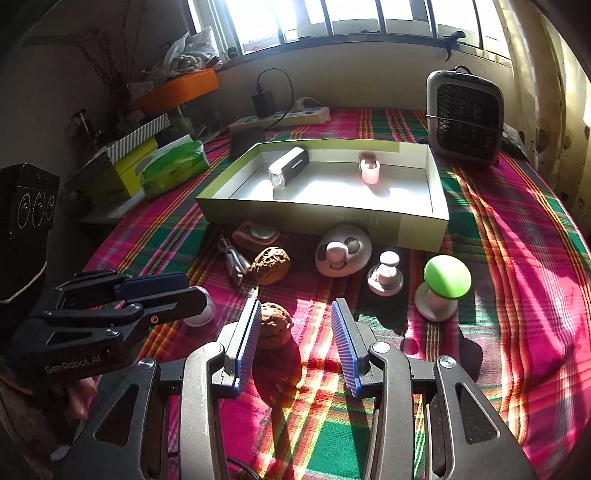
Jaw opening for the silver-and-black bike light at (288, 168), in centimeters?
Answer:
3 cm
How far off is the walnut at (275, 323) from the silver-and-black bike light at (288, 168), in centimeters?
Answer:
20 cm
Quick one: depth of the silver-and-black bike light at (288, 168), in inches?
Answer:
10 in
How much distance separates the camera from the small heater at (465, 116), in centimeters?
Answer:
20 cm
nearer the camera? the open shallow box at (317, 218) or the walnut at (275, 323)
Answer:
The walnut
